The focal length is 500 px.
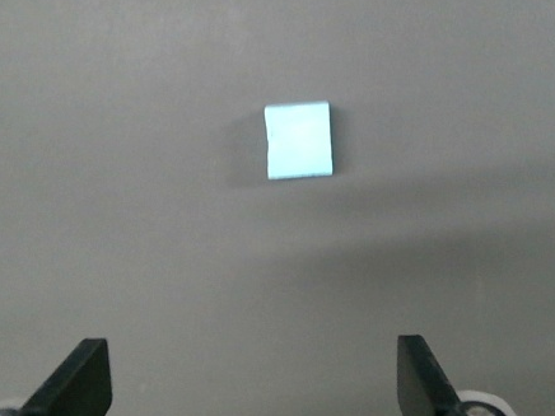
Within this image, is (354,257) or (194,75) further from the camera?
(354,257)

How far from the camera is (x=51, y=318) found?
0.547 m

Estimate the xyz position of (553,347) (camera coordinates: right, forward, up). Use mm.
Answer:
(300, 536, -152)

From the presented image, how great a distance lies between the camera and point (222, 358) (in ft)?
1.811

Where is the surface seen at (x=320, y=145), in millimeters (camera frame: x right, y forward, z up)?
(38, 436, 56)

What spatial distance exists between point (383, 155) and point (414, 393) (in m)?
0.380

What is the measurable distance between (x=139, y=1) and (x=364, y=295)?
374 mm

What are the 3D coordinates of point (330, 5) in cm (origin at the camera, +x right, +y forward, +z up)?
(5.0, 45.9, 19.3)

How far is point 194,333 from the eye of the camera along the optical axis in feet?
1.790

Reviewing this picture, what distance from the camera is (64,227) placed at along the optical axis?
0.521 metres

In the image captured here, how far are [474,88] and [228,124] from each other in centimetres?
24.4

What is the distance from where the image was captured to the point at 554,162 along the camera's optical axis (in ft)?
1.601

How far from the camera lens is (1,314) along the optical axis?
54.7cm

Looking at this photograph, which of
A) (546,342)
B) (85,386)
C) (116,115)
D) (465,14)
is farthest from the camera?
(546,342)

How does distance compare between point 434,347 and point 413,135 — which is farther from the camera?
point 434,347

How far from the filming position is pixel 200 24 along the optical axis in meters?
0.468

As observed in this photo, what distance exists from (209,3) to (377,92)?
0.602 feet

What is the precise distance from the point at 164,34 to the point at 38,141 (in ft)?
0.555

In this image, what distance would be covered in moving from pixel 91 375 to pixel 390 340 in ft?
1.468

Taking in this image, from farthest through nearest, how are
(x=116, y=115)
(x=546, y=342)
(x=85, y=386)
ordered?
(x=546, y=342)
(x=116, y=115)
(x=85, y=386)

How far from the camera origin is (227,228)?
0.516m

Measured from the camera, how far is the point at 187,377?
0.559m
